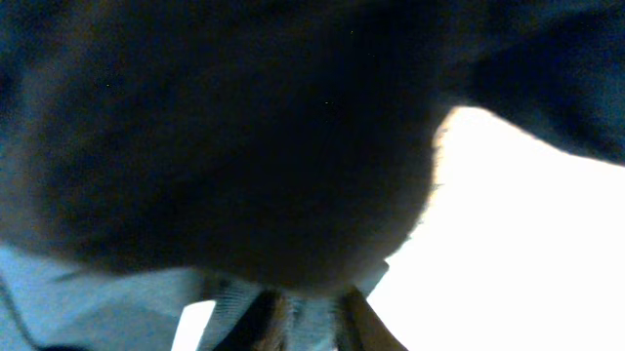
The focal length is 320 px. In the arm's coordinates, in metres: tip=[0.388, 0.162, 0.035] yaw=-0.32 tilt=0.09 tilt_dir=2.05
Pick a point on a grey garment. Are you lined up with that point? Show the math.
Grey garment: at (104, 313)
Going straight down, the gripper lands at: (313, 242)
Offset right in the picture ≈ -0.085 m
Offset up in the picture ≈ -0.035 m
Picture right, in the arm's axes = (cos(yaw), sin(yaw)) = (cos(-0.32), sin(-0.32)) = (0.949, -0.315)
Picture up, in the arm's axes = (-sin(yaw), cos(yaw)) = (0.315, 0.949)
Move = offset right × picture right + offset up × picture up = -0.085 × (0.949, -0.315) + (-0.035) × (0.315, 0.949) = (-0.092, -0.006) m
Target = tip + move = (0.388, 0.162) + (-0.092, -0.006) = (0.296, 0.156) m
Length of the move = √((-0.092)² + (-0.006)²) = 0.092 m
Lined up (within 0.02 m)? 0.092 ≥ 0.02, so no
